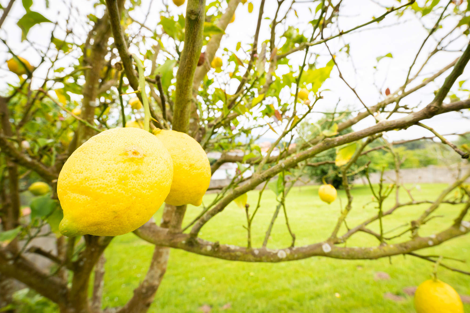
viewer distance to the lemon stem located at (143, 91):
23.4 centimeters
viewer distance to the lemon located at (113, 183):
18.7 centimeters
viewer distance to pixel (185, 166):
25.1 centimeters
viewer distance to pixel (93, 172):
18.5 centimeters
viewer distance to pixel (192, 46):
26.2 centimeters
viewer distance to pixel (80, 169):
18.8 centimeters
